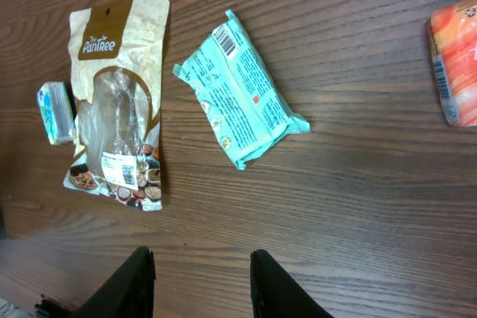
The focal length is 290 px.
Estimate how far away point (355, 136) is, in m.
0.232
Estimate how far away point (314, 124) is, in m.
0.246
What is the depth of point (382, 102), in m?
0.218
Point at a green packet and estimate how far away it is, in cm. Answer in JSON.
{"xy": [252, 117], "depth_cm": 24.3}
